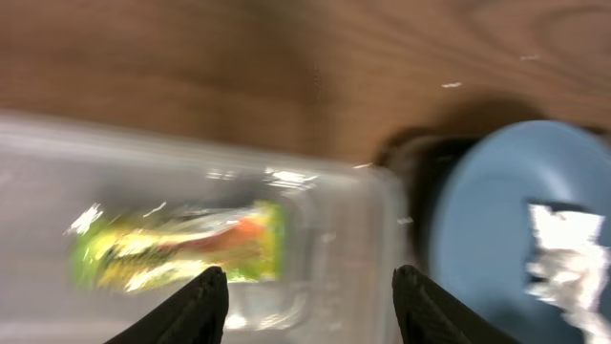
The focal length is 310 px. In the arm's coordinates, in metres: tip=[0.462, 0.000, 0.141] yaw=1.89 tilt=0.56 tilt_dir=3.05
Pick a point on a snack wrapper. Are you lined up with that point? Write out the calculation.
Snack wrapper: at (143, 251)
Where the gripper would land: (263, 231)
Error right in the image ≈ -0.073 m
Error up in the image ≈ -0.011 m
Image right, in the arm's axes = (cos(yaw), sin(yaw)) = (cos(1.89), sin(1.89)) = (-0.314, 0.949)
Image up, in the arm's axes = (-sin(yaw), cos(yaw)) = (-0.949, -0.314)
Move = error right × image right + error up × image up = -0.073 × (-0.314, 0.949) + (-0.011) × (-0.949, -0.314) = (0.033, -0.066) m
Goal = tip + move = (0.462, 0.000) + (0.033, -0.066) = (0.495, -0.066) m
Distance to move = √(0.033² + (-0.066)²) = 0.074 m
Lined up (within 0.02 m)? 0.074 ≥ 0.02, so no
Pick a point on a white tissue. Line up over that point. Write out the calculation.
White tissue: at (569, 264)
Where the gripper would land: (263, 231)
Error right in the image ≈ 0.265 m
Error up in the image ≈ -0.036 m
Image right, in the arm's axes = (cos(yaw), sin(yaw)) = (cos(1.89), sin(1.89)) = (-0.314, 0.949)
Image up, in the arm's axes = (-sin(yaw), cos(yaw)) = (-0.949, -0.314)
Move = error right × image right + error up × image up = 0.265 × (-0.314, 0.949) + (-0.036) × (-0.949, -0.314) = (-0.049, 0.263) m
Goal = tip + move = (0.462, 0.000) + (-0.049, 0.263) = (0.413, 0.263) m
Distance to move = √((-0.049)² + 0.263²) = 0.268 m
Lined up before moving (within 0.02 m)? 0.268 ≥ 0.02, so no
